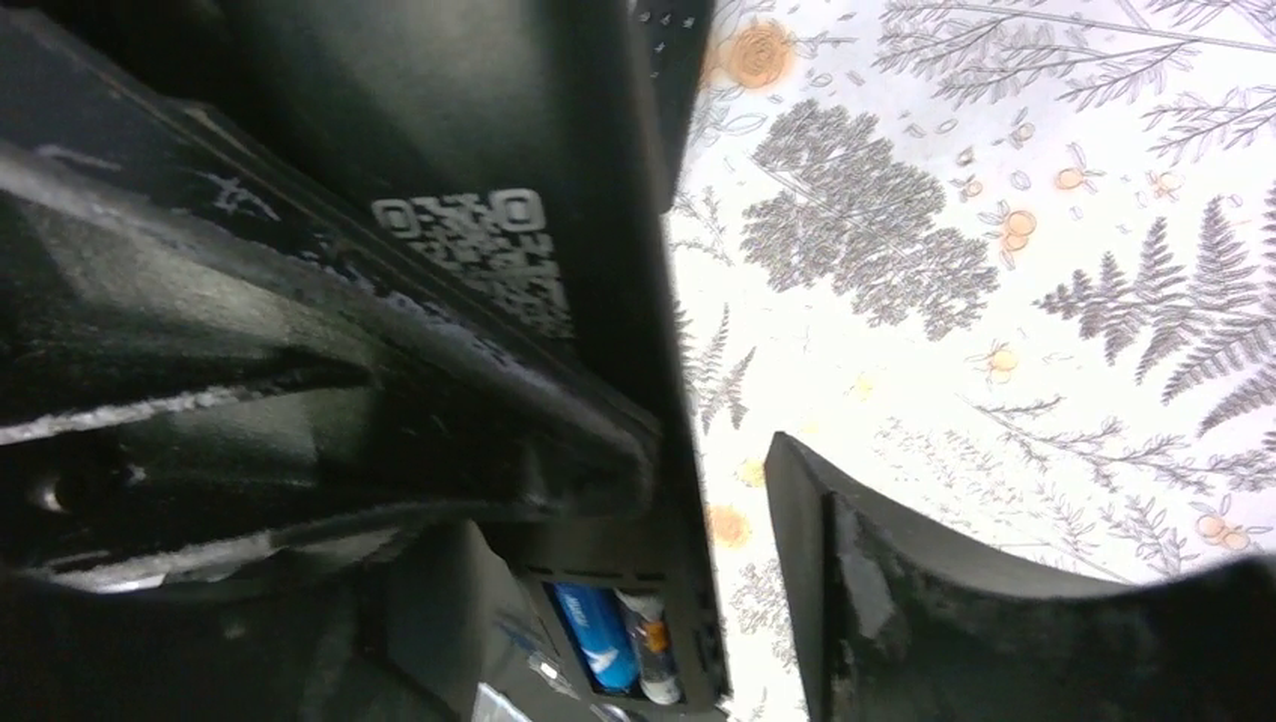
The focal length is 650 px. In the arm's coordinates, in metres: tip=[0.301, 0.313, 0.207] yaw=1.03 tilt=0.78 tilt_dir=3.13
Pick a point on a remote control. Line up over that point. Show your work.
Remote control: pixel (683, 29)
Spot straight below the gripper: (826, 324)
Offset right in the picture ≈ -0.074 m
Offset up in the picture ≈ 0.142 m
Picture right, in the arm's axes = (cos(yaw), sin(yaw)) = (cos(1.03), sin(1.03)) = (0.515, 0.857)
Picture up, in the arm's axes = (-sin(yaw), cos(yaw)) = (-0.857, 0.515)
Move = offset right × picture right + offset up × picture up = -0.074 × (0.515, 0.857) + 0.142 × (-0.857, 0.515) = (-0.160, 0.010) m
New position = tip + move = (0.301, 0.313) + (-0.160, 0.010) = (0.141, 0.323) m
Distance to move = √((-0.160)² + 0.010²) = 0.160 m
Lined up before moving (within 0.02 m)? 0.160 ≥ 0.02, so no
